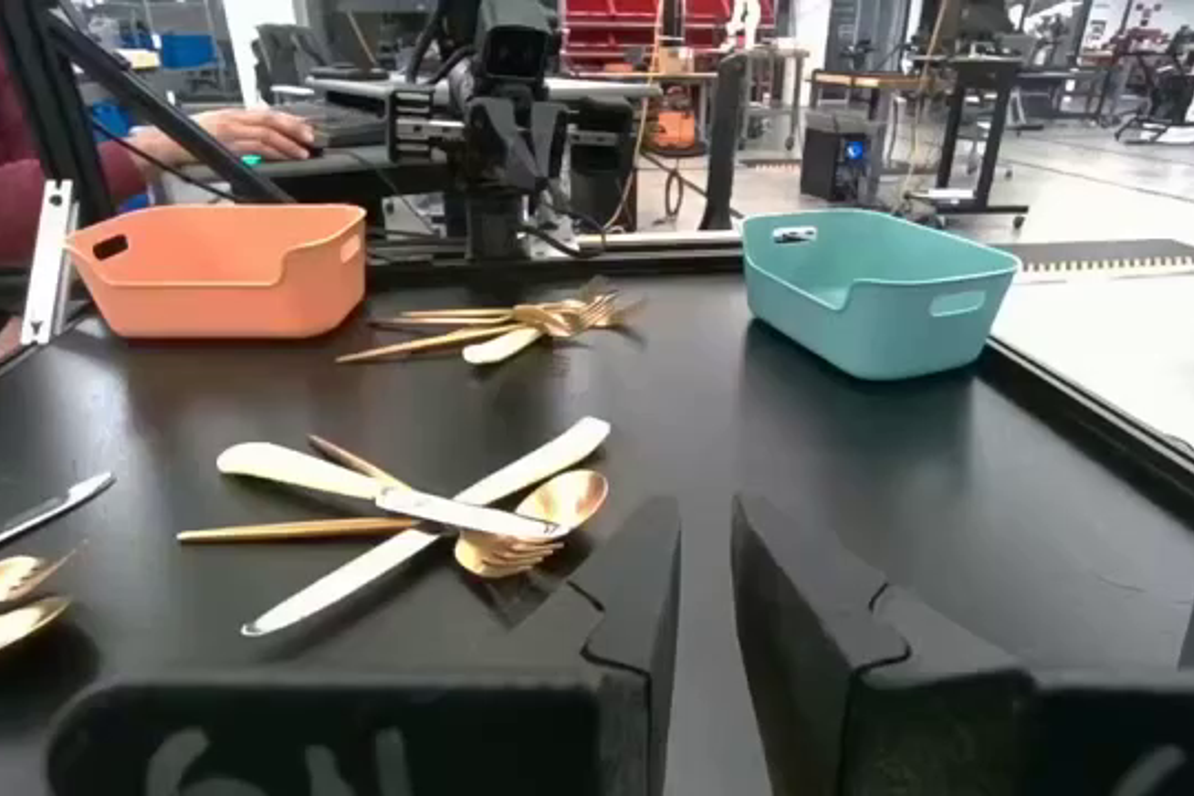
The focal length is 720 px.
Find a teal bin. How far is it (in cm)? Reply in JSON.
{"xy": [872, 286], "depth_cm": 47.4}
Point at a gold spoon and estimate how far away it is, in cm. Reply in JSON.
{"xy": [567, 498], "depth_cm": 34.8}
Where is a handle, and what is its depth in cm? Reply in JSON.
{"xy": [257, 461], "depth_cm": 38.4}
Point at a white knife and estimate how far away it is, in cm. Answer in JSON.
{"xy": [575, 443], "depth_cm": 41.7}
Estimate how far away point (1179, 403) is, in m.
2.606
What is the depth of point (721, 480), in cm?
40.2
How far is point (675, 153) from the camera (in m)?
5.221
